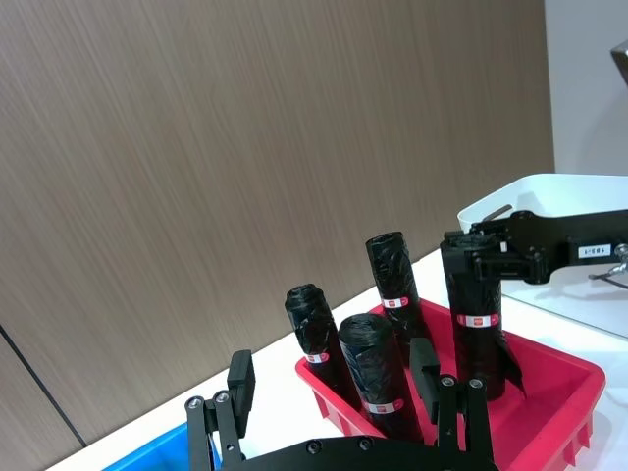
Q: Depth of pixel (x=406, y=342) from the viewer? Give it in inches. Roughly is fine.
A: 18
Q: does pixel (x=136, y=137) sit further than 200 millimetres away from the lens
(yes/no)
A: Yes
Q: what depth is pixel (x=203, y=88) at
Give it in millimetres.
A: 494
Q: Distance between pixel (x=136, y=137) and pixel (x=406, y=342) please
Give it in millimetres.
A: 408
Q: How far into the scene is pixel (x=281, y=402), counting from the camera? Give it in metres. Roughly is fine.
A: 0.49
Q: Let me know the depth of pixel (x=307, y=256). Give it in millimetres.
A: 609
